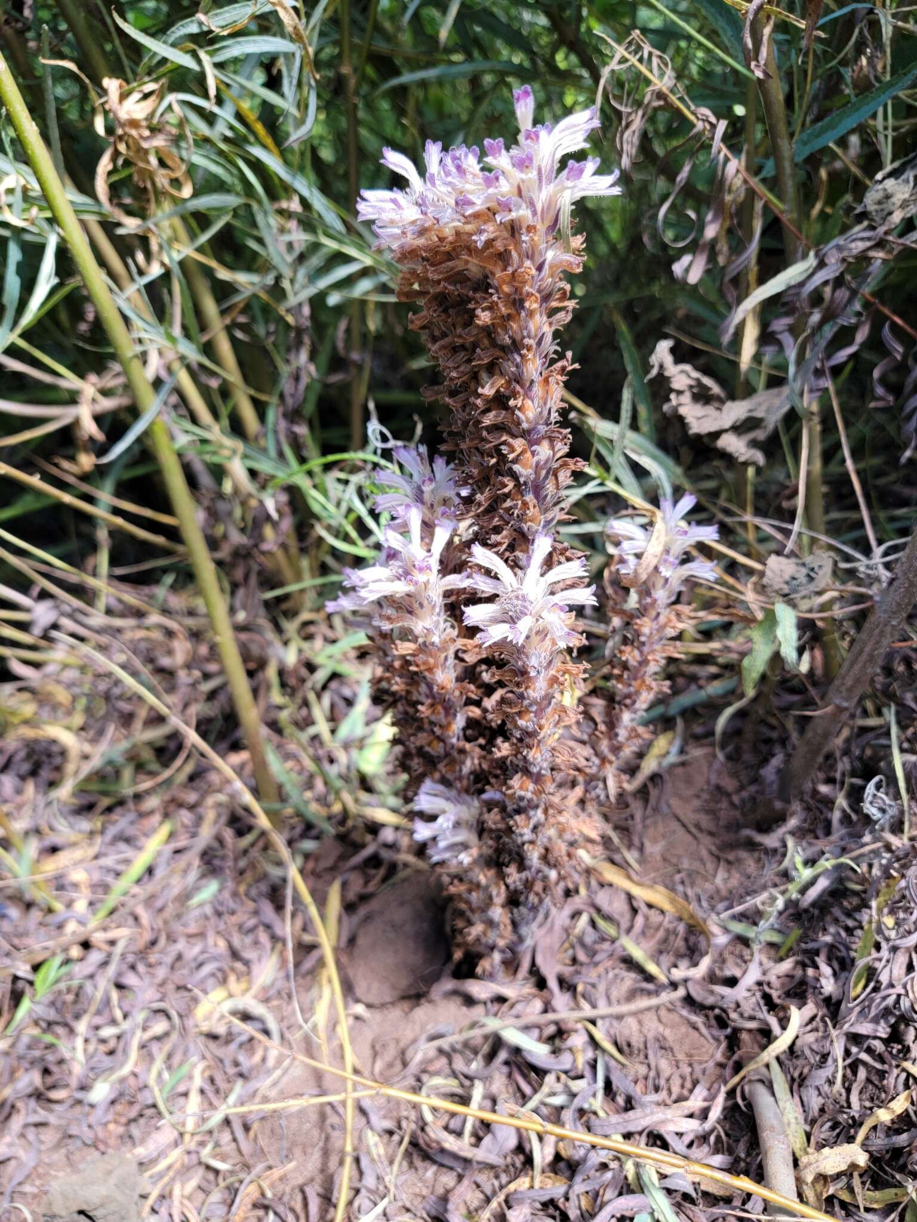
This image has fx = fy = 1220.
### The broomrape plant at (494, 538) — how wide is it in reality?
4.7 in

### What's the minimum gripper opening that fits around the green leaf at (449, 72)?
0.3 in

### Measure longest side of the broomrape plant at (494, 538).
11.2 in

